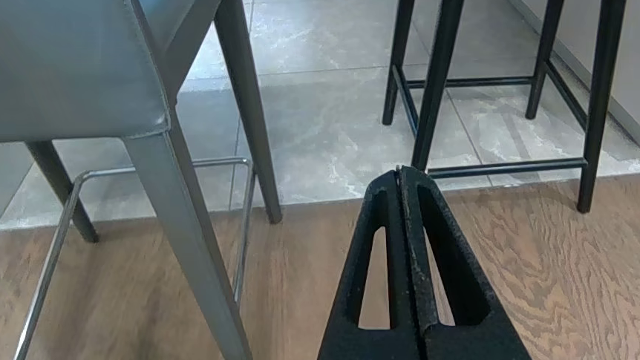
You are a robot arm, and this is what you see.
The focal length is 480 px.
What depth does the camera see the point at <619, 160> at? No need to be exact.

approx. 1145 mm

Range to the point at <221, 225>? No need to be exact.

approx. 1089 mm

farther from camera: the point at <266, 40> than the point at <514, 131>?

yep

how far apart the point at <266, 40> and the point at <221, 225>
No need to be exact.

approx. 899 mm

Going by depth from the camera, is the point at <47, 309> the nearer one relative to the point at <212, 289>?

nope

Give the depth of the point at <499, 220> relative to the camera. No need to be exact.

approx. 1033 mm

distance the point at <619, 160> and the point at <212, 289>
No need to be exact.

approx. 1070 mm

